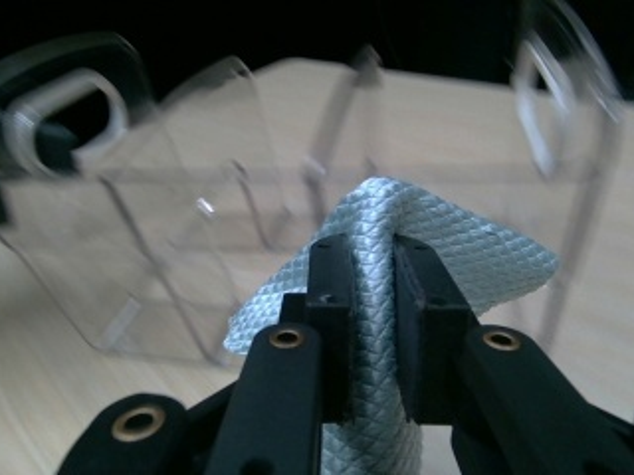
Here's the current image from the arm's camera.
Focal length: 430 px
Q1. Quick one: pixel [82, 371] nearer the lens than the pale-blue waffle cloth near [389, 258]? Answer yes or no.
A1. No.

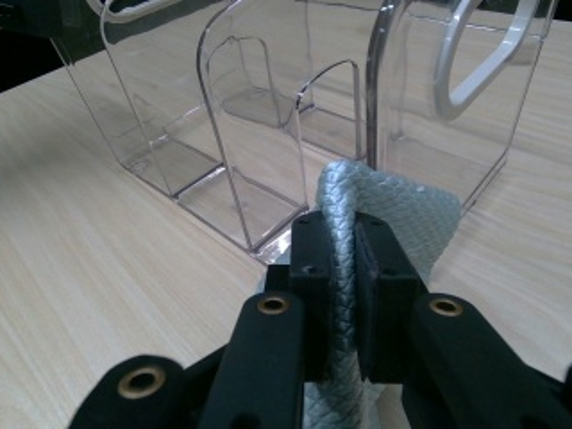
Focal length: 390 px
Q2. Quick one: pixel [138, 213] nearer the lens than pixel [381, 183]? Answer yes or no.
A2. No.

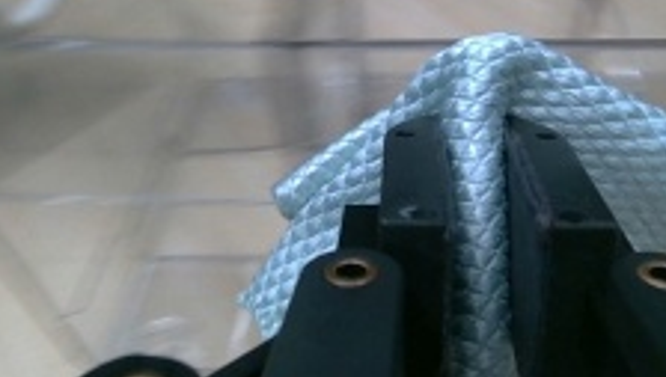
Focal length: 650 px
Q3. Quick one: the pale blue cloth near [637, 158] nearer the lens than pixel [652, 316]? Answer yes or no.
A3. No.

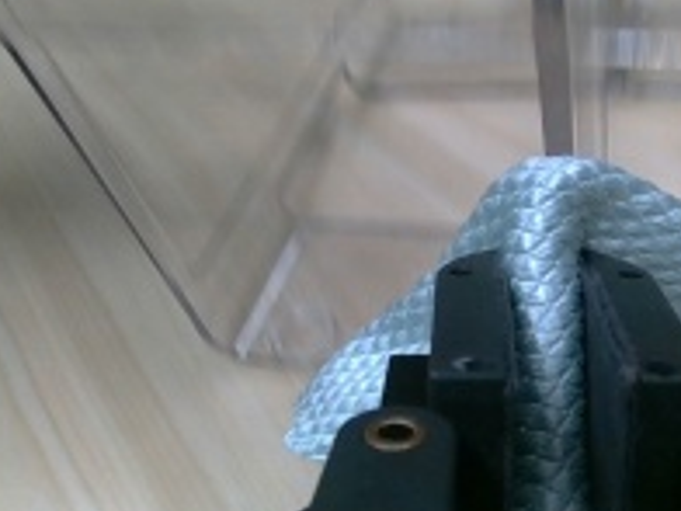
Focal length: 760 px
Q4. Quick one: pixel [29, 418] nearer the lens than pixel [613, 81]? Answer yes or no.
A4. Yes.

